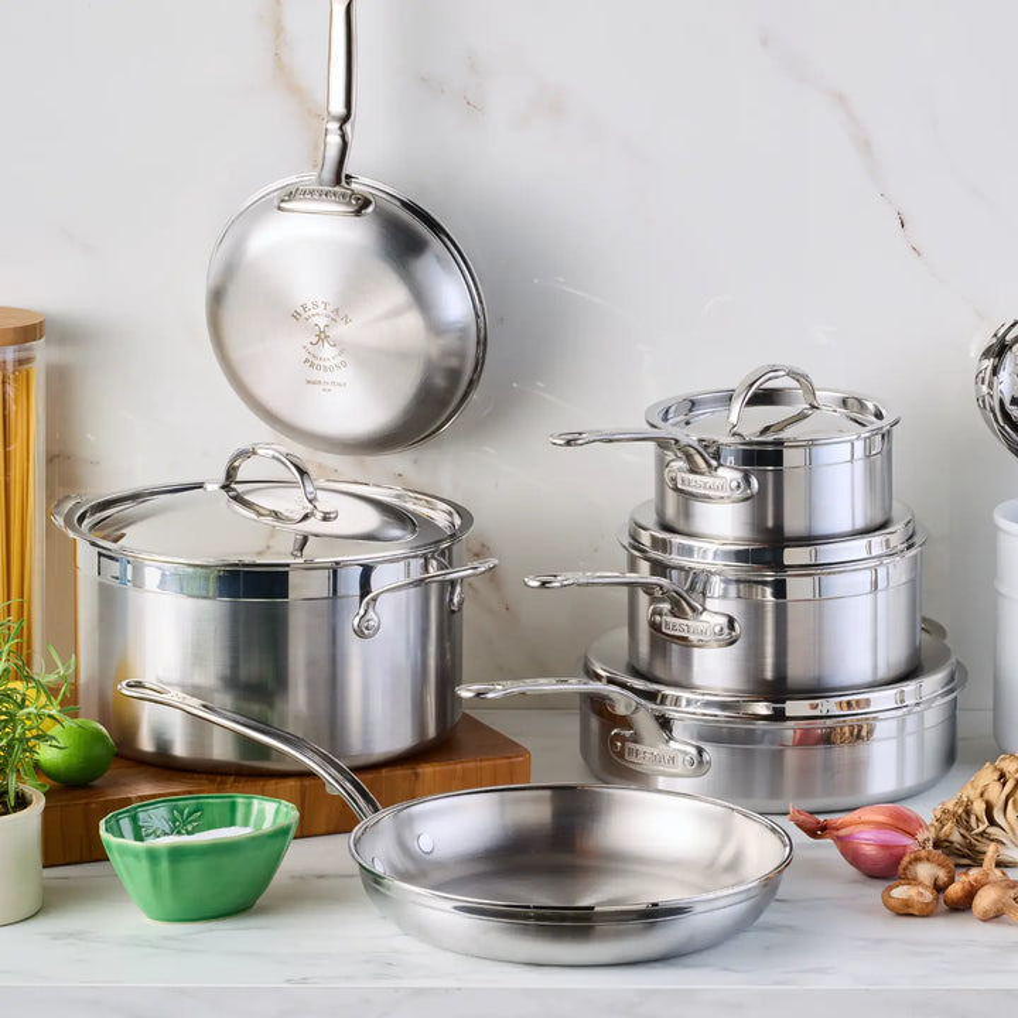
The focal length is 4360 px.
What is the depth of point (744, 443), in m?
2.879
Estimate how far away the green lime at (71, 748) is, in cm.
280.5
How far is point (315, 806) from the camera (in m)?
2.855
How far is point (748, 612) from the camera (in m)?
2.877
